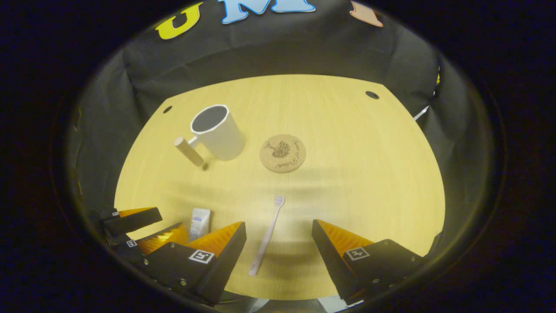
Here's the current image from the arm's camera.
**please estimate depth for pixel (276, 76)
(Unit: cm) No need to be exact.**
48cm

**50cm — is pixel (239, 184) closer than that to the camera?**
Yes

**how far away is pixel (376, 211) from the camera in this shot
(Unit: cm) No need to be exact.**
18cm

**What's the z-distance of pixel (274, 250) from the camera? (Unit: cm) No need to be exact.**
18cm

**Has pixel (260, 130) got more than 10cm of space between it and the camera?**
Yes

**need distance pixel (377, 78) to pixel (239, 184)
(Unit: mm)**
714mm

